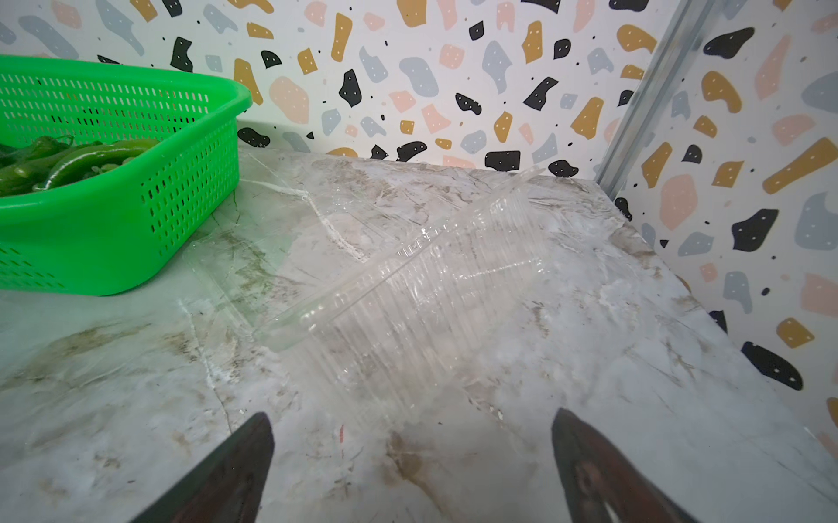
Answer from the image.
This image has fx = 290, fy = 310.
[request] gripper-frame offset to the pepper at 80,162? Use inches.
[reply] 12.1 to the left, 1.7 up, 8.4 forward
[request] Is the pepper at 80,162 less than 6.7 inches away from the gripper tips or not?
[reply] No.
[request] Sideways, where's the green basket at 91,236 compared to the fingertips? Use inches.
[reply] 8.3 to the left
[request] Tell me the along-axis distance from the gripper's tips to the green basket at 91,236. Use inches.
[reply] 4.4
